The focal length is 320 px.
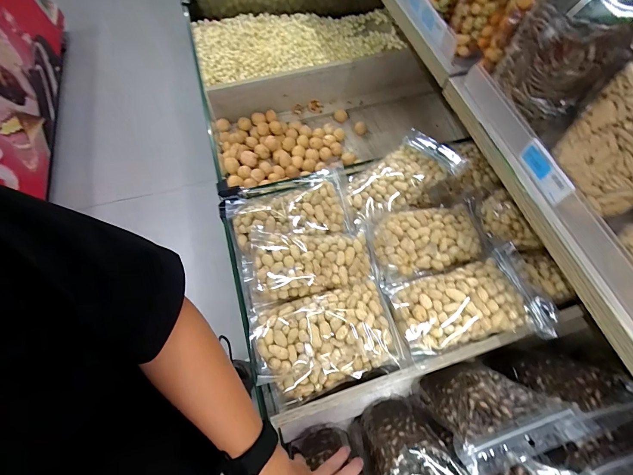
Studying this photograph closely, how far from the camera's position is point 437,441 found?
1.411 feet

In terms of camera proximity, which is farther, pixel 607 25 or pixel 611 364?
pixel 611 364

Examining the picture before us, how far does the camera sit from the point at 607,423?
36.4cm

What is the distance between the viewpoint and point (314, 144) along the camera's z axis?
0.787m

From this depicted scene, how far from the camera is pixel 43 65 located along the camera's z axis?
1517 mm

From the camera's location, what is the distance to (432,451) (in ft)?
1.380

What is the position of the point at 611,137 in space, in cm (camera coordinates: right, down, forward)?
(28.3, -9.6, 30.8)

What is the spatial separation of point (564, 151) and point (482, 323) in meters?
0.241

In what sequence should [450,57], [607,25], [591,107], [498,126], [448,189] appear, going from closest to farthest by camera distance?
[607,25] < [591,107] < [498,126] < [450,57] < [448,189]

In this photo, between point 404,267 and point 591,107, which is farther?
point 404,267

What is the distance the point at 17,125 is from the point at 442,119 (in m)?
1.552

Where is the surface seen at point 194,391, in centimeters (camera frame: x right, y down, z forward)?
(-11.8, 14.9, 31.1)

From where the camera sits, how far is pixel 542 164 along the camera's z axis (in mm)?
391

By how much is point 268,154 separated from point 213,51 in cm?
31.4

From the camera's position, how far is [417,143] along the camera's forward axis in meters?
0.634

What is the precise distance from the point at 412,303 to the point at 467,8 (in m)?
0.420

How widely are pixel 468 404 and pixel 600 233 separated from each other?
25.6 centimetres

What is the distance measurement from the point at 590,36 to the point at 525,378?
428 mm

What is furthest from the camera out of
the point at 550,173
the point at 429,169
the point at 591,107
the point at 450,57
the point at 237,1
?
the point at 237,1

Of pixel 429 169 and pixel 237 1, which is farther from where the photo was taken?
pixel 237 1

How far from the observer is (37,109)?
1.413 m

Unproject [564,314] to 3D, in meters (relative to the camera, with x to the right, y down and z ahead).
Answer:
(0.388, 0.121, 0.501)

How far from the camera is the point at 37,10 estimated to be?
5.052ft
